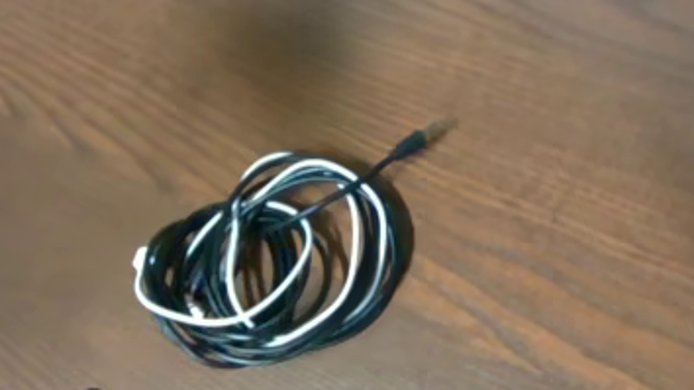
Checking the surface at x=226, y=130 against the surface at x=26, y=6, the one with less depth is the surface at x=226, y=130.
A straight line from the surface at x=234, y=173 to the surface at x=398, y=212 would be 12 cm long.
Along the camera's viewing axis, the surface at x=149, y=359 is 41 cm out.
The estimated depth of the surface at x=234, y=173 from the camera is 45 cm.
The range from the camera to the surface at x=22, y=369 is 44 cm.
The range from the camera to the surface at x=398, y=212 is 39 cm.
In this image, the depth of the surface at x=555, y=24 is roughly 41 cm.
